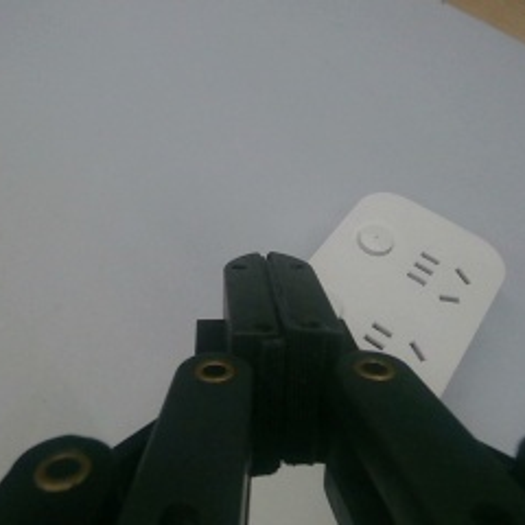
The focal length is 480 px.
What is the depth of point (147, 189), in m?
0.26
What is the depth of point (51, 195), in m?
0.26
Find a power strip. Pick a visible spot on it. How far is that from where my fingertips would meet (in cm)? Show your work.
Where the fingertips would meet: at (249, 289), depth ≈ 11.2 cm
Power strip: at (410, 272), depth ≈ 19.4 cm
Forward = object depth - fingertip depth = 19.4 - 11.2 = 8.2 cm
Right of the fingertips ≈ 7.2 cm
Down from the fingertips ≈ -0.2 cm
Total distance = sqrt(forward^2 + right^2 + down^2) = sqrt(8.2^2 + 7.2^2 + (-0.2)^2) = 10.9 cm
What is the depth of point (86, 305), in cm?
22.0
